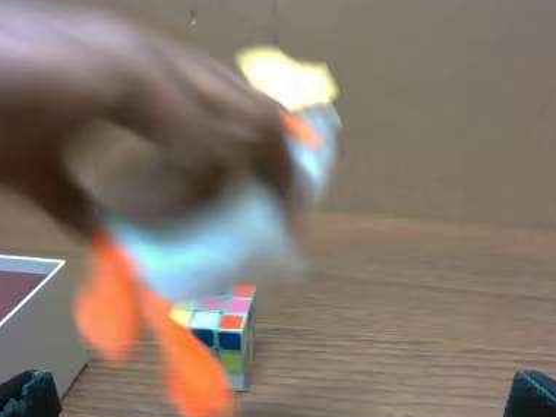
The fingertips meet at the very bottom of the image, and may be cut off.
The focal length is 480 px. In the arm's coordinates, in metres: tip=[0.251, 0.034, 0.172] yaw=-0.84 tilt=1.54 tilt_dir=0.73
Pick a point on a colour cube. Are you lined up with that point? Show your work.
Colour cube: pixel (218, 329)
Going straight down, the gripper lands: below the picture
Error right in the picture: about -0.040 m
Error up in the picture: about 0.194 m
Picture right, in the arm's axes = (cos(yaw), sin(yaw)) = (cos(-0.84), sin(-0.84)) = (0.667, -0.745)
Picture up, in the arm's axes = (-sin(yaw), cos(yaw)) = (0.745, 0.667)
Move = error right * picture right + error up * picture up = -0.040 * (0.667, -0.745) + 0.194 * (0.745, 0.667) = (0.118, 0.159) m
Goal = tip + move = (0.251, 0.034) + (0.118, 0.159) = (0.369, 0.193) m
Length of the move = sqrt(0.118^2 + 0.159^2) = 0.198 m
Lined up (within 0.02 m)? 0.198 >= 0.02, so no
